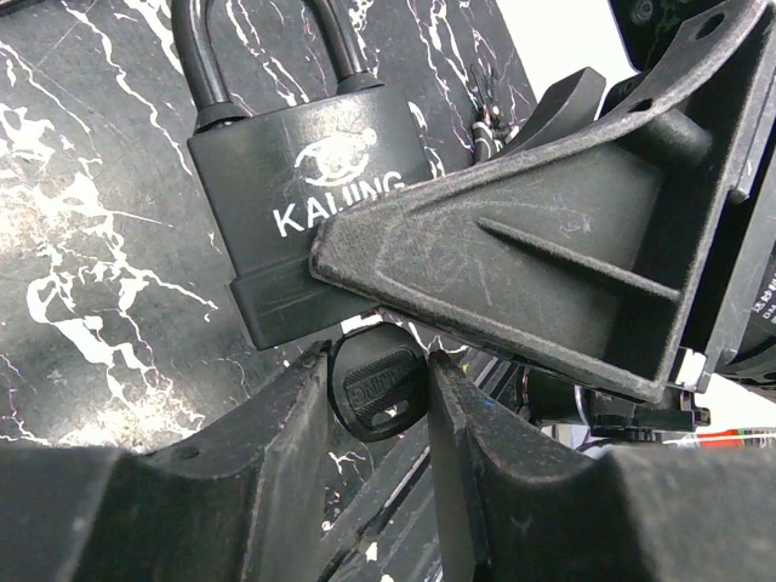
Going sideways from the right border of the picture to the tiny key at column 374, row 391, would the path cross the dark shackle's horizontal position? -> no
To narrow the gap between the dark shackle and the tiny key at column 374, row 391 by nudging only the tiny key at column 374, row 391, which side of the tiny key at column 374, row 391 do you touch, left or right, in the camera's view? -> right
